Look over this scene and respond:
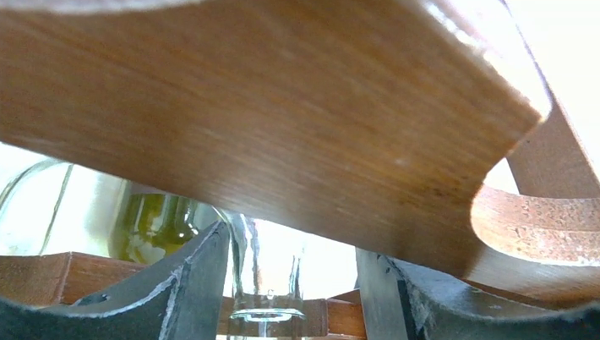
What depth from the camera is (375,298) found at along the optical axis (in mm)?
112

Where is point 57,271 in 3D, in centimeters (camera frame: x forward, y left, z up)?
(9.8, 6.8, -2.8)

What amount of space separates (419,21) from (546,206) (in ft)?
0.209

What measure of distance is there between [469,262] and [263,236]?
0.072 metres

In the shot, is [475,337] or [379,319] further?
[379,319]

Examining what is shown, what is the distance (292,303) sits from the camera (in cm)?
12.6

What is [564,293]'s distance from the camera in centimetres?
8.7

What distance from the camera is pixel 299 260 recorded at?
12.9cm

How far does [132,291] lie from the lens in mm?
77

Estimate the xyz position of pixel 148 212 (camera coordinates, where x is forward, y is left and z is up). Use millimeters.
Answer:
(213, 90, -25)

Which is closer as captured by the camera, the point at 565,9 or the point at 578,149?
the point at 578,149

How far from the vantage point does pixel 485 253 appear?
0.226ft

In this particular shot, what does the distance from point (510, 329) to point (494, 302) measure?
28mm

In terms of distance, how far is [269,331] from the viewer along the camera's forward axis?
0.122 m

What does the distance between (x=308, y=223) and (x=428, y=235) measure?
0.021 m

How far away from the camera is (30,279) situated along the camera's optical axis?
0.323 ft

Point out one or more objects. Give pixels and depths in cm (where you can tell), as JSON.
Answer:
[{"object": "wine bottle", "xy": [267, 315], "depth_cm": 12.3}, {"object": "wine rack", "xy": [265, 123]}]

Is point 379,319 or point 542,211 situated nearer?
point 542,211
